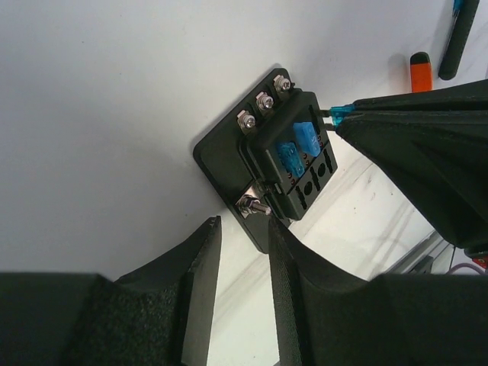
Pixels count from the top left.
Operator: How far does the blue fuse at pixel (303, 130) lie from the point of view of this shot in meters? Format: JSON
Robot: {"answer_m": 0.144}
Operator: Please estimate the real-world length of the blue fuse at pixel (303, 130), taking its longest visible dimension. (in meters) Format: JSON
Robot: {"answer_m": 0.017}
